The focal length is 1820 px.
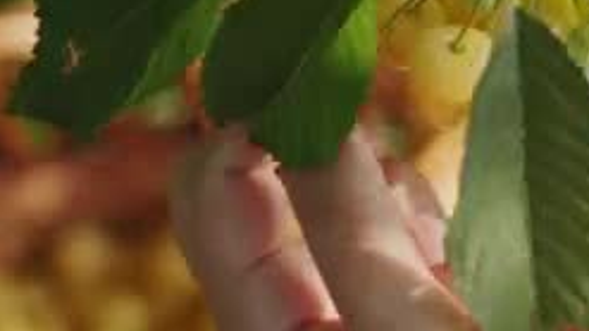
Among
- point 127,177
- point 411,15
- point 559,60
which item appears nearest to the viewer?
point 559,60

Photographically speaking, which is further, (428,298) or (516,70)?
(428,298)

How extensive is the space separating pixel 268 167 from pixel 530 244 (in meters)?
0.17

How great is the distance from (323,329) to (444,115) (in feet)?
0.26

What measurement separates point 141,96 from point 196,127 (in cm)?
59

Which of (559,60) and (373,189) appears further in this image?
(373,189)

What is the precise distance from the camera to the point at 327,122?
492mm

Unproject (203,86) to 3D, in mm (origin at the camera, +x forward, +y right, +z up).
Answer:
(480, -24, 21)

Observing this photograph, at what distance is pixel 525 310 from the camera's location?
0.47 m

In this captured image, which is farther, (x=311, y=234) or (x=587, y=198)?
(x=311, y=234)

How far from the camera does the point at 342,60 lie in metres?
0.48

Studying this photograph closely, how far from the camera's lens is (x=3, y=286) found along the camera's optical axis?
1170 millimetres

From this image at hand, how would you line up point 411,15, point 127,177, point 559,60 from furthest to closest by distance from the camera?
point 127,177 → point 411,15 → point 559,60

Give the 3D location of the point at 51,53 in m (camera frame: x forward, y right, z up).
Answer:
(0.46, -0.06, 0.03)

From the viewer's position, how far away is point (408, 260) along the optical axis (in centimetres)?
55

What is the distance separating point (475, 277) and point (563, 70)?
0.19 ft

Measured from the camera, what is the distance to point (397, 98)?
1.07m

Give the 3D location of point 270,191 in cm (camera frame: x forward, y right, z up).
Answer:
(61, -1, -1)

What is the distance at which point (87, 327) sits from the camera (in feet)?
4.02

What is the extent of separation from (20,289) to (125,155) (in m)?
0.11

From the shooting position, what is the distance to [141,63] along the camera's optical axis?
46 cm

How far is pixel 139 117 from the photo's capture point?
1189 mm

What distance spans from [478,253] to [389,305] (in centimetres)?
8
